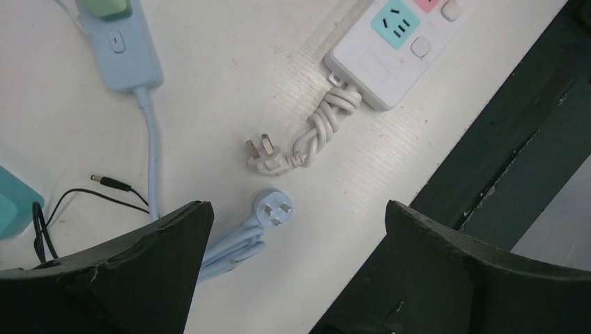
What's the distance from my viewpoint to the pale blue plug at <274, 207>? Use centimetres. 28.2 centimetres
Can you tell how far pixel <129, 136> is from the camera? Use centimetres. 28.4 centimetres
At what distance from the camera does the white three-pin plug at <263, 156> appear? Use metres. 0.278 metres
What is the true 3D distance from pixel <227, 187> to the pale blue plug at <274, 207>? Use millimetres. 52 millimetres
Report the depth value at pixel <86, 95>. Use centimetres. 27.5 centimetres
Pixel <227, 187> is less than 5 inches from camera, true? no
